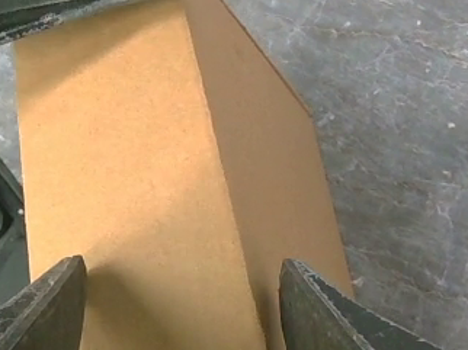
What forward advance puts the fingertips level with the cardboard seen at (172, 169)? 0.023 meters.
